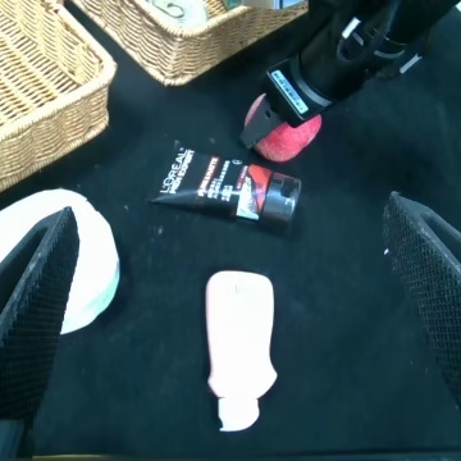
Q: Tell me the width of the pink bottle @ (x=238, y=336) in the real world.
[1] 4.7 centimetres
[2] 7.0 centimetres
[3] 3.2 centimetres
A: 1
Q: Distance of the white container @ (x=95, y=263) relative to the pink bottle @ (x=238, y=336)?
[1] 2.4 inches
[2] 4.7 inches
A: 2
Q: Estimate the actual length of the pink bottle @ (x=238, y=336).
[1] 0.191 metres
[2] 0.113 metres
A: 2
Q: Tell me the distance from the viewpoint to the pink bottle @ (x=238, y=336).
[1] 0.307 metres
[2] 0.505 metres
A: 1
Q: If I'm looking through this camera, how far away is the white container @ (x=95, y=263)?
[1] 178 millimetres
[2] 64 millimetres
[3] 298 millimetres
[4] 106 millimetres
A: 3
